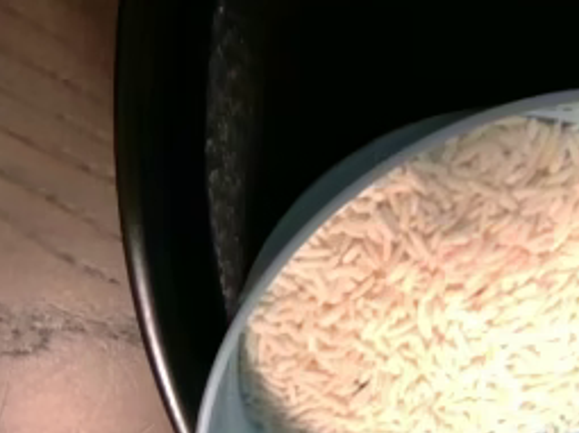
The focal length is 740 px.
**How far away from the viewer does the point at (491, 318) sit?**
Roughly 15.9 cm.

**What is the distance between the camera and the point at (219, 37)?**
Roughly 14.0 cm.

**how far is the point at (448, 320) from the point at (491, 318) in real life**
Roughly 1.0 cm.

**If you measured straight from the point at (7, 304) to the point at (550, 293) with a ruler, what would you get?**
Roughly 11.5 cm.

